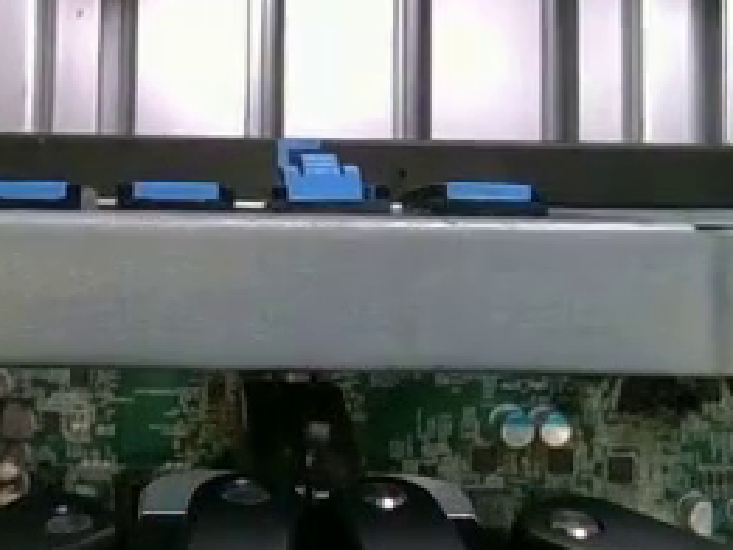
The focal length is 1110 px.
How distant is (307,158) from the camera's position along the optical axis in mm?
160

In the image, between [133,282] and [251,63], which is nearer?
[133,282]

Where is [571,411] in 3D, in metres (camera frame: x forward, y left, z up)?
(0.286, -0.049, -0.032)

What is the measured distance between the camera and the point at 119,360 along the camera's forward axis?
0.120m

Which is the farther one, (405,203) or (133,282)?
(405,203)

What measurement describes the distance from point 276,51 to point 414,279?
17.7 centimetres

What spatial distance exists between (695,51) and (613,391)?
94mm

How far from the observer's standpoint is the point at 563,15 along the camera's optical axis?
30.0cm

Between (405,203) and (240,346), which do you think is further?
(405,203)

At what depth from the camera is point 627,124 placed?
0.998ft

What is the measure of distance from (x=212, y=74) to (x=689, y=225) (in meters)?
0.180

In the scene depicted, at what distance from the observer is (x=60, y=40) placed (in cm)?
27.9

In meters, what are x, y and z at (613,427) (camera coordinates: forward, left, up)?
(0.288, -0.059, -0.036)

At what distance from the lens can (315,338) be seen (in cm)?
12.2

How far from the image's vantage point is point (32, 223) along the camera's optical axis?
0.117m

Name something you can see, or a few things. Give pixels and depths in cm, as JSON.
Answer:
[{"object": "grey case wall", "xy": [147, 287], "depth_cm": 11.9}]

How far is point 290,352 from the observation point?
122 mm

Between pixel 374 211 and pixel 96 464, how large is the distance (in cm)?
15.9
